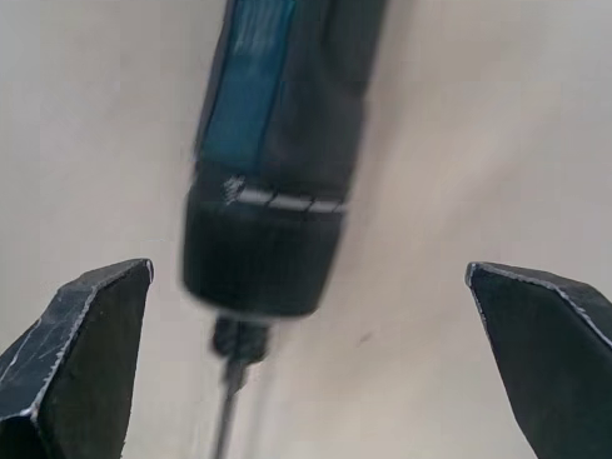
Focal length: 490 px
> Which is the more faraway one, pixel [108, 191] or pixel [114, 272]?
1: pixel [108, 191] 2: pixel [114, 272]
1
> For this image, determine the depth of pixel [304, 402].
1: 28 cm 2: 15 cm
2
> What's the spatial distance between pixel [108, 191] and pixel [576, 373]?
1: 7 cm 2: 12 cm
2
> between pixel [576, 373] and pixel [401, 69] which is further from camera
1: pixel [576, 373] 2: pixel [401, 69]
2
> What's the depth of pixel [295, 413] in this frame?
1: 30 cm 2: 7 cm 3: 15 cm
3
